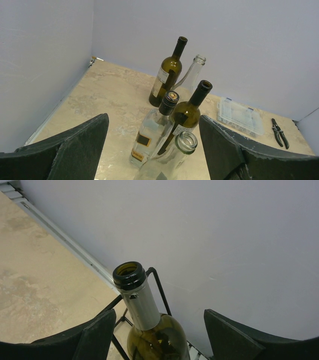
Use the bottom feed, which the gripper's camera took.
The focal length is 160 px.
required lateral move for the wine bottle at [144, 303]: left
gripper approach offset of the wine bottle at [144, 303] (meters): 0.008
